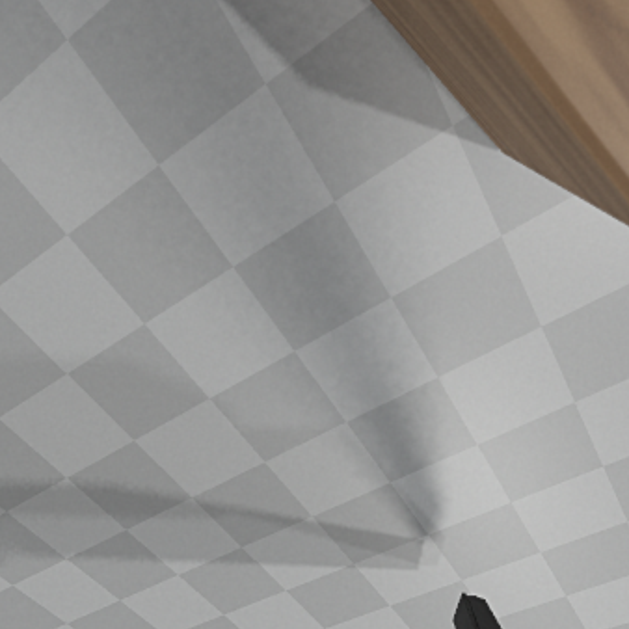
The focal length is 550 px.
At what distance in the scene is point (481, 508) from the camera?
0.118 metres

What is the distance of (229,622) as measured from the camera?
0.436 feet

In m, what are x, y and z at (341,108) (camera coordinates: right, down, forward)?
(0.003, -0.028, 0.081)

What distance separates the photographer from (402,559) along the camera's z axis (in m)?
0.125

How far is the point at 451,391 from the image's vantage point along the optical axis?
10.4 cm

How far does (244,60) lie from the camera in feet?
0.255

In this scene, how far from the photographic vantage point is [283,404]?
103 millimetres

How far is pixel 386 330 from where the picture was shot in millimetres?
97

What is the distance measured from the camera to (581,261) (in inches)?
3.71

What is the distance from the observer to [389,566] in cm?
12.6
